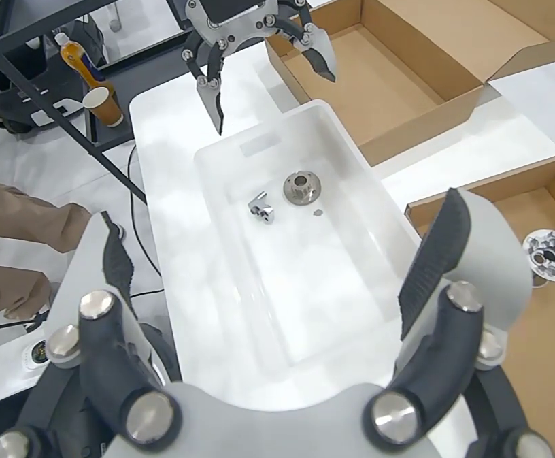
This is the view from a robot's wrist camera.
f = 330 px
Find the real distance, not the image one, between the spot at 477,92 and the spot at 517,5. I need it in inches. The straight-line distance between the spot at 477,92 and the spot at 517,5 is 9.8 inches.
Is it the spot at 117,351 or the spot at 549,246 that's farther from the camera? In this photo, of the spot at 117,351 and the spot at 549,246, the more distant one is the spot at 549,246.
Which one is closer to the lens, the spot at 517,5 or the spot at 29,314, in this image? Between the spot at 29,314 and the spot at 517,5, the nearer to the camera turns out to be the spot at 517,5.
